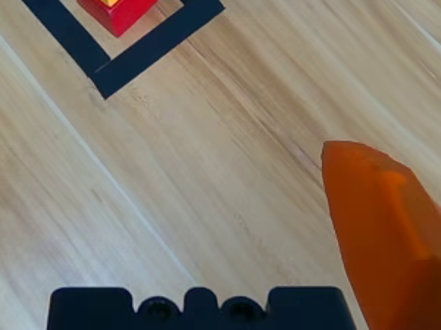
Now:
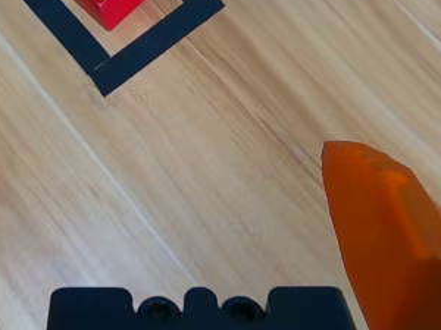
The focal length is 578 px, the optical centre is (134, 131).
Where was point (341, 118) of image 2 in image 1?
[341, 119]
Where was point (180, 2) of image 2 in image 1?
[180, 4]
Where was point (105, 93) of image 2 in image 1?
[105, 95]
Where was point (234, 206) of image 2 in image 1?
[235, 207]
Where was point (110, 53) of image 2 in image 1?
[111, 56]
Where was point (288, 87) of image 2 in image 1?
[288, 89]
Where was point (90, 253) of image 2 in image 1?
[91, 254]
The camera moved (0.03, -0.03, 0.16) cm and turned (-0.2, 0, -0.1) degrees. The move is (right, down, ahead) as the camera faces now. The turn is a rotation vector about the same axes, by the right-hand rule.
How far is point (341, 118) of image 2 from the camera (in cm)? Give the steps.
Match in image 1: (341, 119)
Lens distortion: small
Without the rotation = (341, 119) rotated by (0.2, 0, 0.1) degrees = (341, 117)
Parallax in y = 117 - 118 = -1 px, too small to triangulate
Depth ~ 35.9 cm
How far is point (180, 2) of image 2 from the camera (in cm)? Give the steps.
Match in image 1: (180, 4)
Lens distortion: small
Without the rotation = (180, 4) rotated by (0.2, 0, 0.1) degrees = (180, 2)
Parallax in x = 180 - 180 = 0 px, too small to triangulate
Depth ~ 39.0 cm
